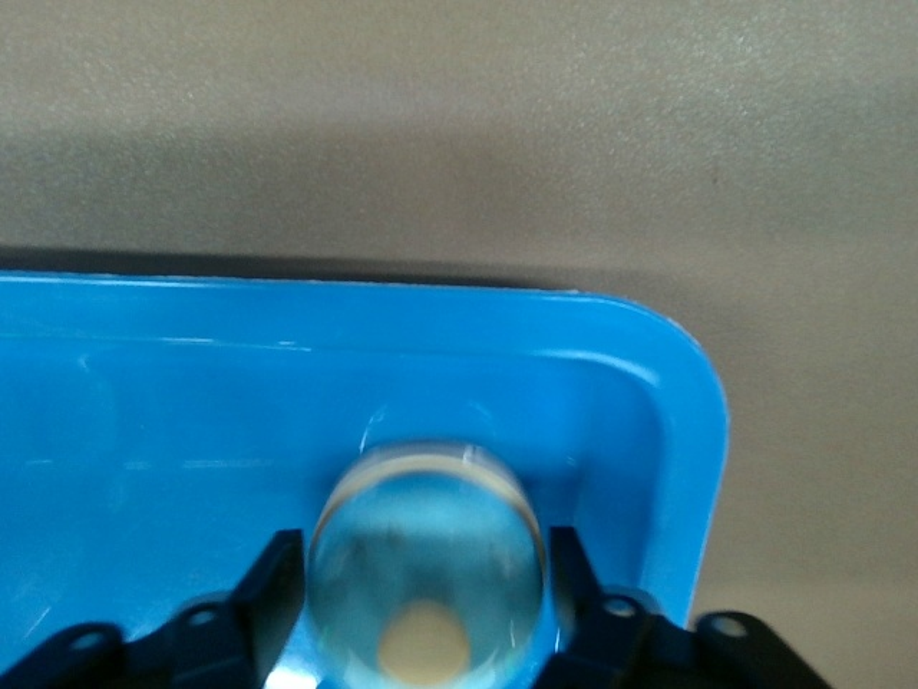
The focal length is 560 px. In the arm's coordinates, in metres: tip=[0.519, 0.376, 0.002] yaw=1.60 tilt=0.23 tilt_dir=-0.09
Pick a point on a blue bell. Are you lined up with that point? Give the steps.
Blue bell: pixel (428, 567)
Where the gripper would land: (426, 539)
Gap right in the picture ≈ 0.005 m
Gap up in the picture ≈ 0.025 m, ignoring height (the point only appears below the landing spot because of the viewpoint)
Picture right, in the arm's axes = (cos(yaw), sin(yaw)) = (cos(1.60), sin(1.60)) = (-0.029, 1.000)
Picture up, in the arm's axes = (-sin(yaw), cos(yaw)) = (-1.000, -0.029)
Move = gap right × picture right + gap up × picture up = 0.005 × (-0.029, 1.000) + 0.025 × (-1.000, -0.029) = (-0.025, 0.004) m
Target = tip + move = (0.519, 0.376) + (-0.025, 0.004) = (0.494, 0.380) m
Length of the move = √((-0.025)² + 0.004²) = 0.025 m
Lined up (within 0.02 m)? 0.025 ≥ 0.02, so no
